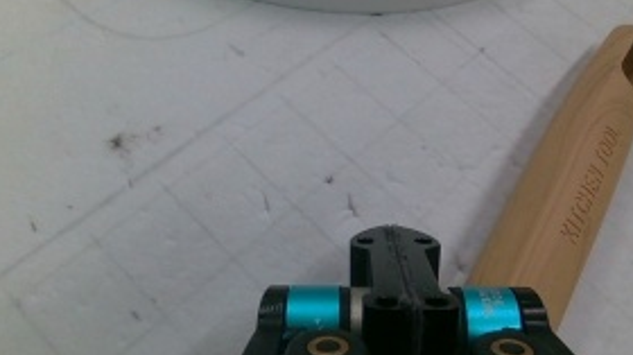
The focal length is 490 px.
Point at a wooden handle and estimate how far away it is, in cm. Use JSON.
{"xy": [539, 245], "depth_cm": 10.5}
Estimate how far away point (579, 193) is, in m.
0.115
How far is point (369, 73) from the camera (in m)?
0.139
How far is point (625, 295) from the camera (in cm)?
12.3
